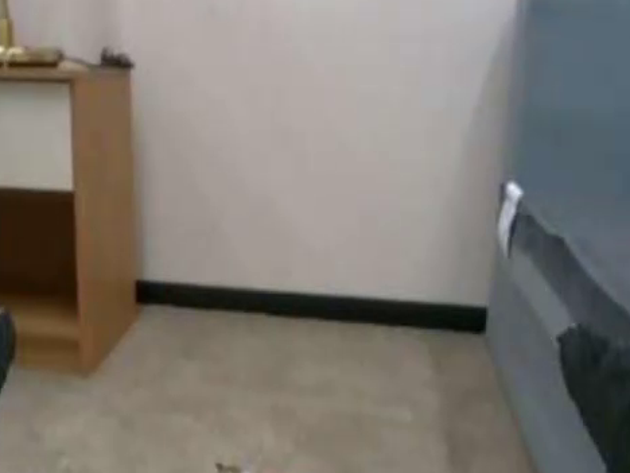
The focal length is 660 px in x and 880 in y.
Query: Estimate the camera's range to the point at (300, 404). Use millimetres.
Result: roughly 1186 millimetres
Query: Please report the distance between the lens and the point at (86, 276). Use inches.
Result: roughly 47.9 inches
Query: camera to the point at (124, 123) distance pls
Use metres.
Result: roughly 1.410 metres
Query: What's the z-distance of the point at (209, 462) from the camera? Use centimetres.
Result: roughly 99.8 centimetres
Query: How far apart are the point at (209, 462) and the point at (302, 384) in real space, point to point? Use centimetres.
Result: roughly 30.4 centimetres
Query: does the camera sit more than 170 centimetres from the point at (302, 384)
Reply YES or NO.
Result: NO
